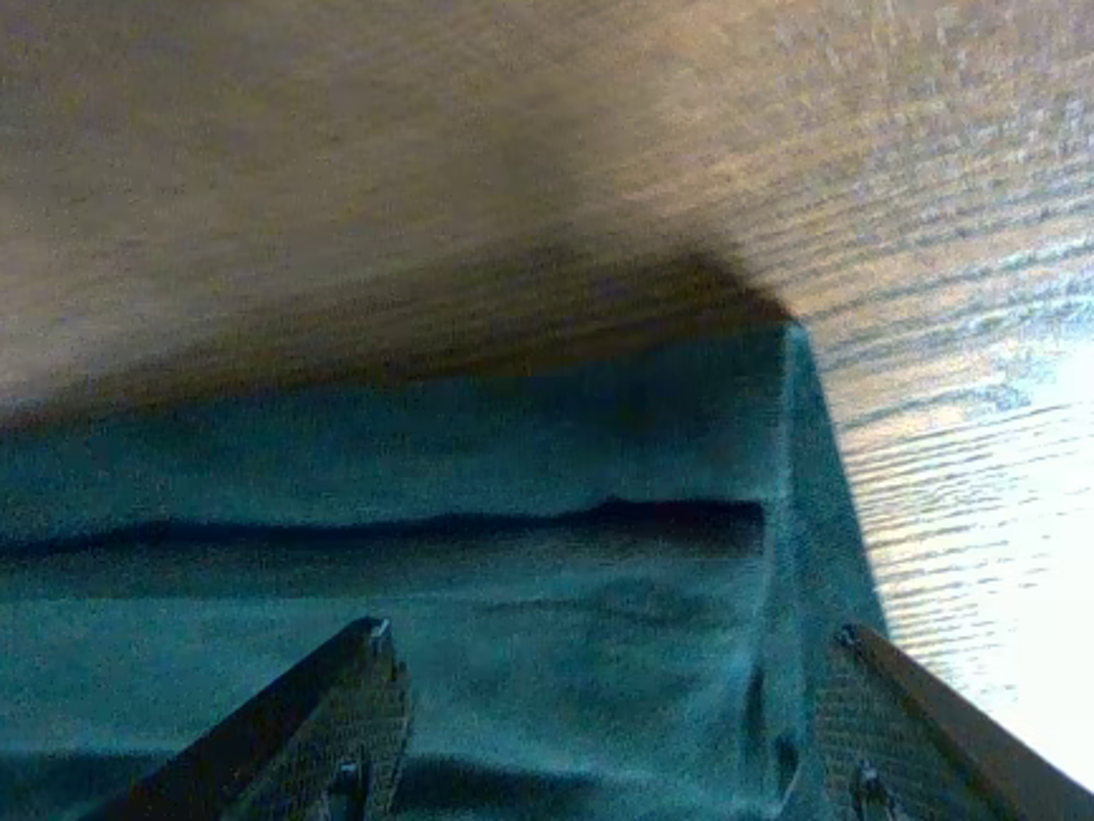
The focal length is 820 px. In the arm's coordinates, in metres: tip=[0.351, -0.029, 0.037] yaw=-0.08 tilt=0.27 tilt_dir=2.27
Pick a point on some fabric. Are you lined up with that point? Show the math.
Fabric: at (567, 481)
Spot straight below the gripper: (649, 533)
Offset right in the picture ≈ -0.015 m
Offset up in the picture ≈ 0.007 m
Picture right, in the arm's axes = (cos(yaw), sin(yaw)) = (cos(-0.08), sin(-0.08)) = (0.997, -0.080)
Picture up, in the arm's axes = (-sin(yaw), cos(yaw)) = (0.080, 0.997)
Move = offset right * picture right + offset up * picture up = -0.015 * (0.997, -0.080) + 0.007 * (0.080, 0.997) = (-0.014, 0.008) m
Goal = tip + move = (0.351, -0.029) + (-0.014, 0.008) = (0.337, -0.021) m
Distance to move = sqrt((-0.014)^2 + 0.008^2) = 0.016 m
Lined up (within 0.02 m)? 0.016 < 0.02, so yes
